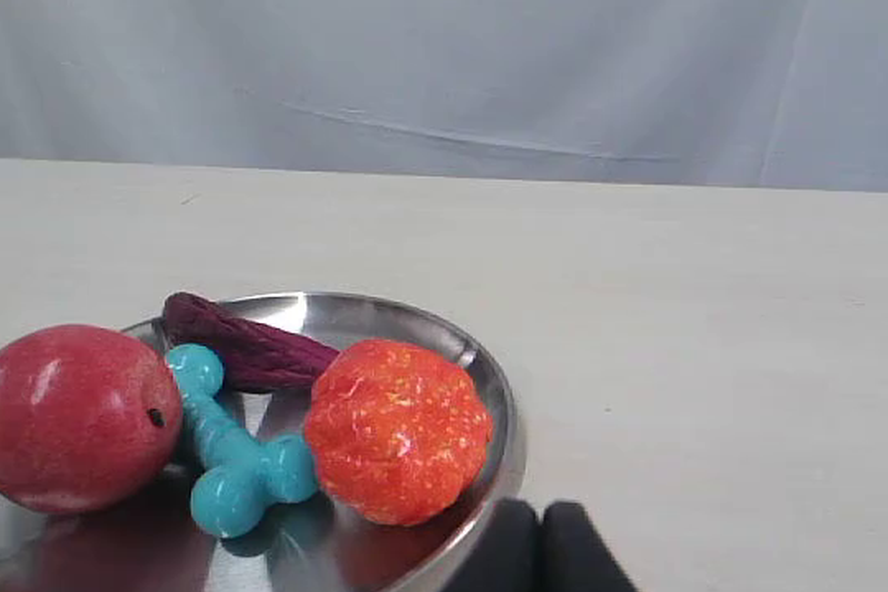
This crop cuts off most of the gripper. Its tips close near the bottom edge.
If the end effector travels 14 centimetres straight along where it's pointed, does it stop short of the red apple near 78,418? Write 1 for yes and 0 for no. 1
State the lateral offset of the silver plate near 427,332 with respect to the gripper tips. (Unit: cm) Tell me briefly. Roughly 5 centimetres left.
State whether the red apple near 78,418 appears left or right of the gripper. Tell me briefly. Easy: left.
Left/right offset of the turquoise bone near 231,454 with respect to the end effector in cm? Tell me briefly. For the turquoise bone near 231,454: 13 centimetres left.
Compute the distance between the fingertips and the bumpy orange fruit near 399,429. (Unit: cm) Tell me briefly. Roughly 22 centimetres.
